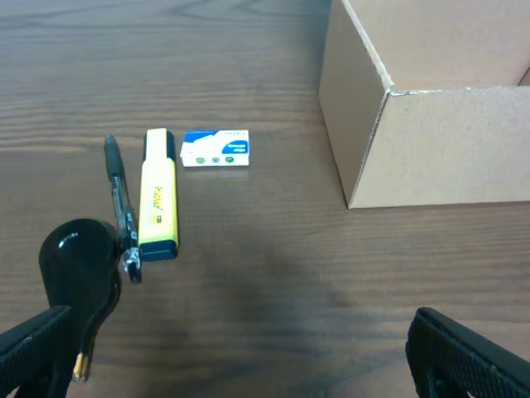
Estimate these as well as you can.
For this frame, decide whether the end effector is aligned with the yellow highlighter to within 1 inch. Reply YES or NO.
NO
For this frame, decide whether the end effector is aligned with the dark pen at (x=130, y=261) to within 2 inches. Reply YES or NO.
NO
Camera distance of the dark pen? (Unit: inches)
8.8 inches
Along the approach vector, what's the offset from the TCP to the yellow highlighter? (Unit: inches)
6.0 inches
